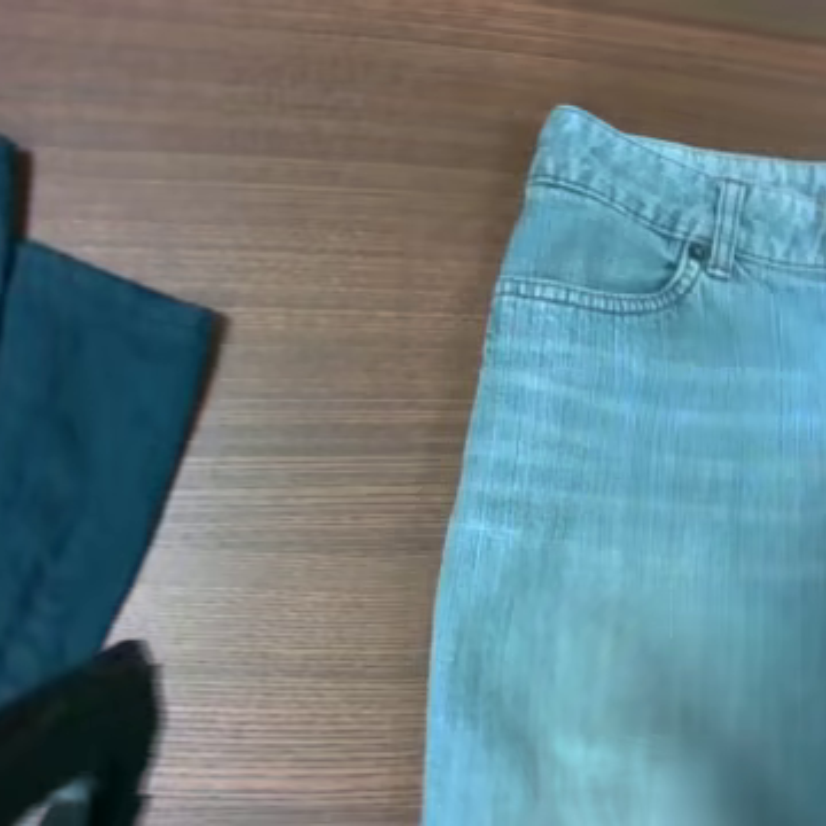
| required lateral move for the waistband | Right |
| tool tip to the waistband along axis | 307 millimeters |
